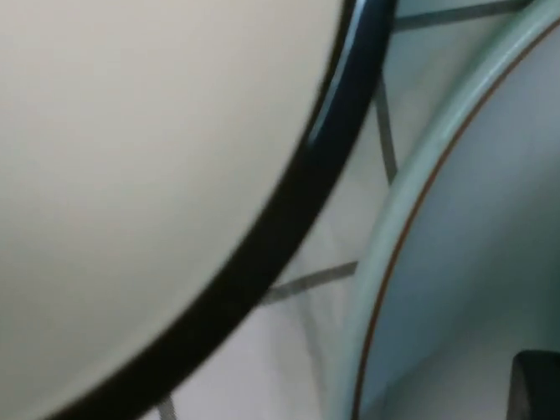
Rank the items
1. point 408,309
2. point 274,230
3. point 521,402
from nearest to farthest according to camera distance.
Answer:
point 274,230 < point 521,402 < point 408,309

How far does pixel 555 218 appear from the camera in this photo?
12.8 centimetres

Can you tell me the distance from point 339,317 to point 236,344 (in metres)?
0.018

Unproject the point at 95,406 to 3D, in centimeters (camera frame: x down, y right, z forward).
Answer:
(1.6, -1.5, 6.2)

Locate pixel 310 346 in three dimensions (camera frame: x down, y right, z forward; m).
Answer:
(0.023, 0.005, 0.125)

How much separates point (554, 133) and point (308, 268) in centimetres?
4.7

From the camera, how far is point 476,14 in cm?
12.8

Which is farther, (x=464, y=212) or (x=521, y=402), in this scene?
(x=464, y=212)

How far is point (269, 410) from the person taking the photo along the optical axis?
0.124 m

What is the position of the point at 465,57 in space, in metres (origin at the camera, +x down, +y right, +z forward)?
(-0.026, 0.032, 0.127)

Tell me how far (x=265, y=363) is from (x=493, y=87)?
5.7 cm

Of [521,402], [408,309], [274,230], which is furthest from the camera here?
[408,309]

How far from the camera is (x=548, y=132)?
0.123 metres

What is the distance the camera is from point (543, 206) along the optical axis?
12.7 centimetres

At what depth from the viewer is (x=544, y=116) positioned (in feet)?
0.400

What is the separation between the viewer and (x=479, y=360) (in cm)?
12.7

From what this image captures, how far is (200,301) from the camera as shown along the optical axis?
2.54 inches

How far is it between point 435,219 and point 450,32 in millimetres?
33

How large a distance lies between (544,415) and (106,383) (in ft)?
0.184

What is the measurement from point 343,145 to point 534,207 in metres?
0.069

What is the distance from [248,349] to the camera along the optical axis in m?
0.122

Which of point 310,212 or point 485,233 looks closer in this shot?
point 310,212

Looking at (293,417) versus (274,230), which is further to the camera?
(293,417)
